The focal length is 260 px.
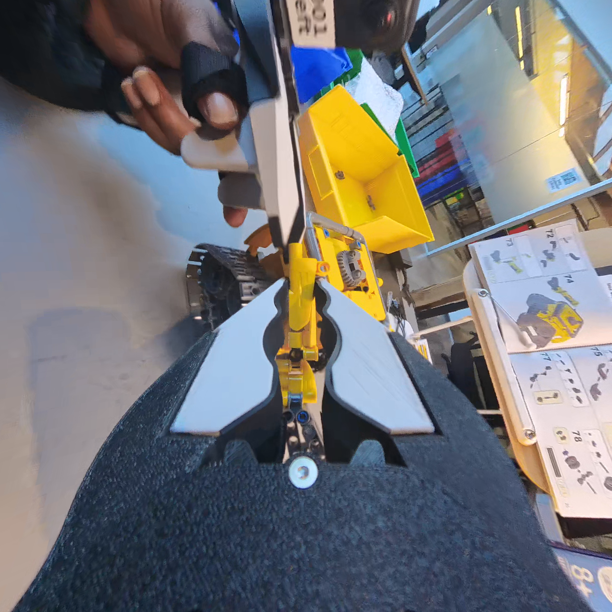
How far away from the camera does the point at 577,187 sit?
9.958 ft

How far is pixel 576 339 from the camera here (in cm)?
33.6

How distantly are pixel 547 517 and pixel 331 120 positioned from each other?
1930 mm

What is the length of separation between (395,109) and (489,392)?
84.62 inches

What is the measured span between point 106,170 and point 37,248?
0.271 ft

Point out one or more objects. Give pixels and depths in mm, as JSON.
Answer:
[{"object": "yellow assembly", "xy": [300, 313], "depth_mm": 139}, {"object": "open instruction booklet", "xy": [547, 332], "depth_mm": 346}]

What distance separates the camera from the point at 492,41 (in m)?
4.042

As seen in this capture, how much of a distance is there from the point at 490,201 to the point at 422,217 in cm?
408.3

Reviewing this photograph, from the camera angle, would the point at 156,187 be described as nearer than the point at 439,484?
No

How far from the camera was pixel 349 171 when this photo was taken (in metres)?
0.562

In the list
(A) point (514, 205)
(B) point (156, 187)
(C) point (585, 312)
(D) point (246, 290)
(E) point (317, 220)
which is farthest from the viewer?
(A) point (514, 205)

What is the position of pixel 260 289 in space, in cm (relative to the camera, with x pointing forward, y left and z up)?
(17.0, 3.0, 1.1)

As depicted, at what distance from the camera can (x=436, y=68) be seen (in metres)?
4.663

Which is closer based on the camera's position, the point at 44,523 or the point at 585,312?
the point at 44,523

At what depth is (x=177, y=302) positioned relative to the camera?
0.687 feet

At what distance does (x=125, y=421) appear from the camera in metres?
0.065

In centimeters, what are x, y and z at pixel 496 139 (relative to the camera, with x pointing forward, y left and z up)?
(373.8, -277.7, 242.0)

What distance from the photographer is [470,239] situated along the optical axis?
11.989ft
